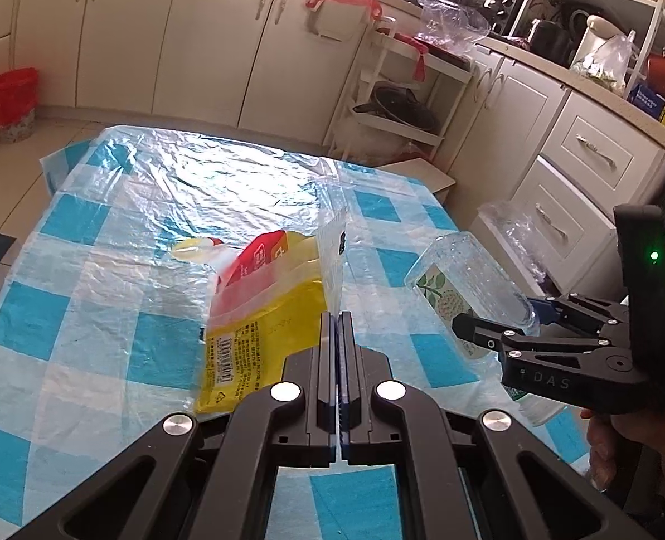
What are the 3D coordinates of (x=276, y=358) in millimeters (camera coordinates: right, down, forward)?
(-24, 38, 142)

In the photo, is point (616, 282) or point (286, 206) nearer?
point (286, 206)

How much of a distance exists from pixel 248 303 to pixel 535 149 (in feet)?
3.134

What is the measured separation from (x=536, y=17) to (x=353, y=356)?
1.601 m

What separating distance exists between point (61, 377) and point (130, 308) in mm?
75

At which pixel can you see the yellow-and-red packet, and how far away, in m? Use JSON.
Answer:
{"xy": [270, 320], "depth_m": 0.149}

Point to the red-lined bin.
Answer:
(12, 102)

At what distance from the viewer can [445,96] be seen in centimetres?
116.6

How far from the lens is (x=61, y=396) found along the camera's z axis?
147 mm

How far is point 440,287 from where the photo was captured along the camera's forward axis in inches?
9.30

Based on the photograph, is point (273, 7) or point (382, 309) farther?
point (273, 7)

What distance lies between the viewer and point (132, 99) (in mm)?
1061

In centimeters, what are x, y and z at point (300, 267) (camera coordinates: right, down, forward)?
(-1.5, -0.1, 15.6)

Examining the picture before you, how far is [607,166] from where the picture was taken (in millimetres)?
585

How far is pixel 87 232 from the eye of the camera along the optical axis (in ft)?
0.780

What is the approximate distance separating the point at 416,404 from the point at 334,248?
3.61 inches

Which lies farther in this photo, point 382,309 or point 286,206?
point 286,206

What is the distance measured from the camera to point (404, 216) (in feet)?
1.445

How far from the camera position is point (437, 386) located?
10.20 inches
